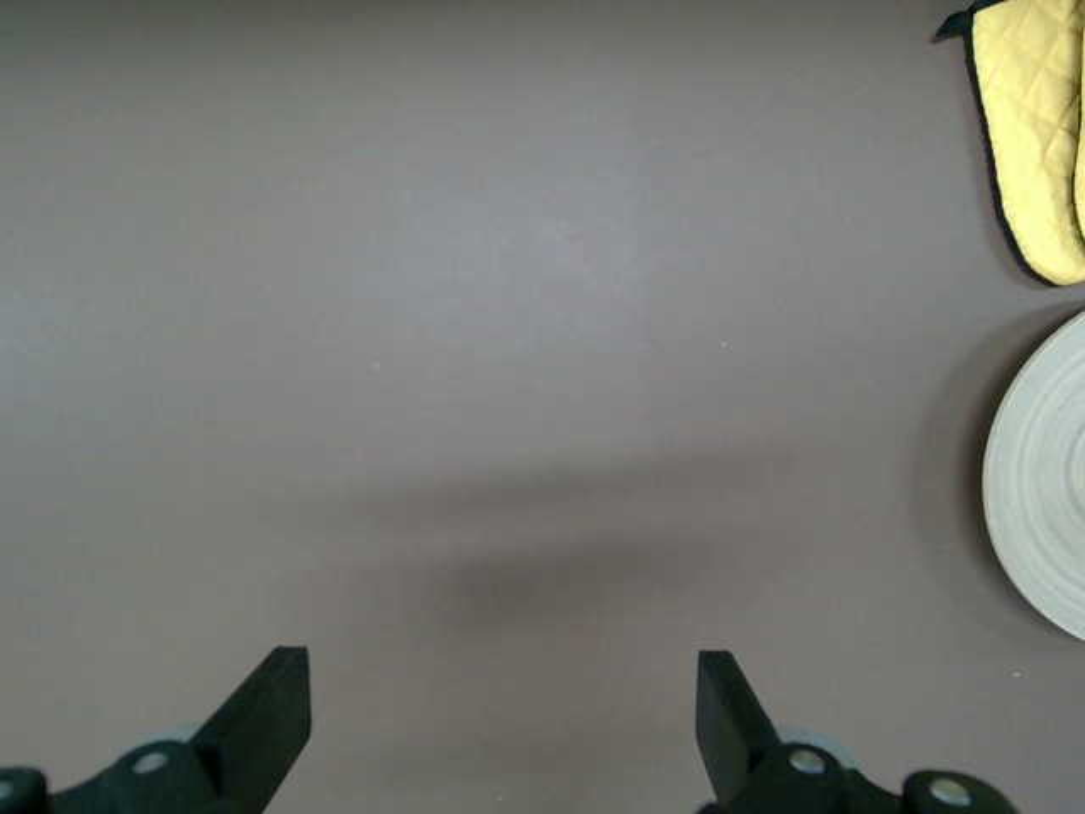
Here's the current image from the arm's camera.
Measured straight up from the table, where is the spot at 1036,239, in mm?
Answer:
18
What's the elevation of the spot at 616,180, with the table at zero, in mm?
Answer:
0
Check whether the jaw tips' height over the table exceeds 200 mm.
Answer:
yes
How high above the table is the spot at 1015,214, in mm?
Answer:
16
